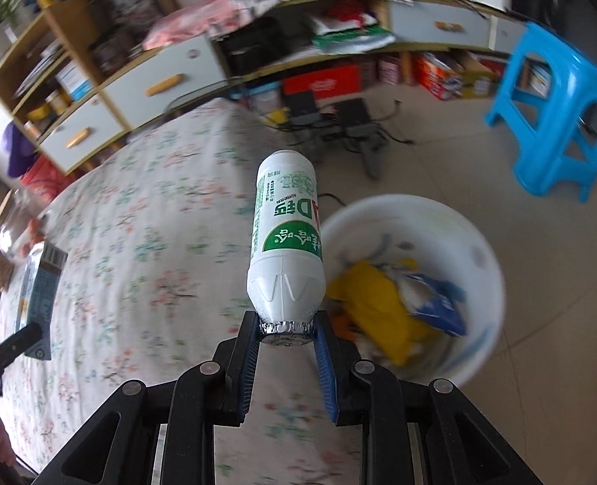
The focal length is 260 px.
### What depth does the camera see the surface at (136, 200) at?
Roughly 30.5 cm from the viewpoint.

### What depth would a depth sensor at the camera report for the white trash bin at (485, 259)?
Roughly 19.0 cm.

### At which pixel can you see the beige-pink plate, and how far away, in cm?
I can't spot any beige-pink plate.

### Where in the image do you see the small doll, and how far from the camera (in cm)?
I can't tell, because I don't see any small doll.

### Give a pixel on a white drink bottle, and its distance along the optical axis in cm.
(285, 242), 12.0 cm

